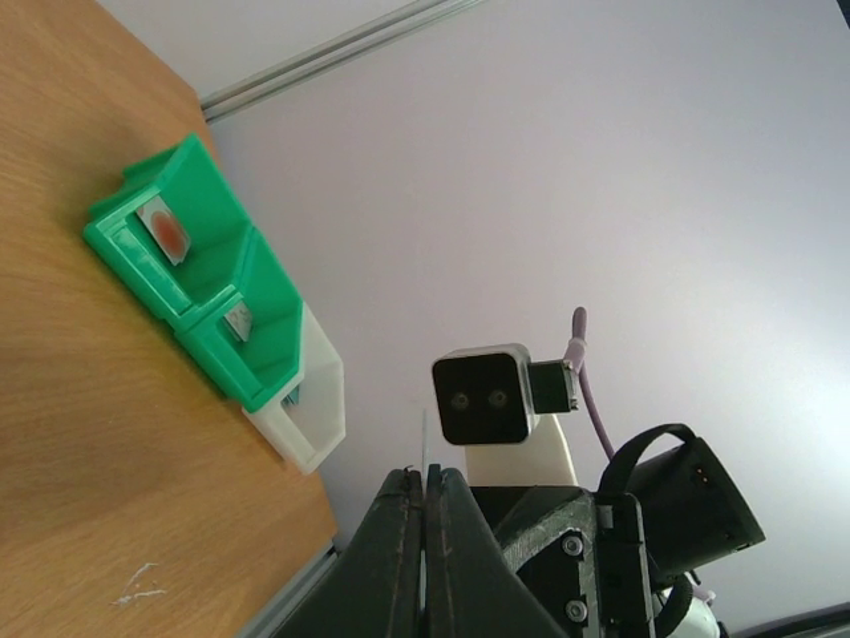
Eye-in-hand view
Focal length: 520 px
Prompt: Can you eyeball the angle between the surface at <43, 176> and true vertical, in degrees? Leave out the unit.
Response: 90

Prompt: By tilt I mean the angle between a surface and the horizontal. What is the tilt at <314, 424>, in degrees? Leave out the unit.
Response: 89

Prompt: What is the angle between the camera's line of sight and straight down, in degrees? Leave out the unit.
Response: 84

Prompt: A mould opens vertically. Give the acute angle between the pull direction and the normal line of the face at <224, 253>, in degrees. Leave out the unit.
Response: 88

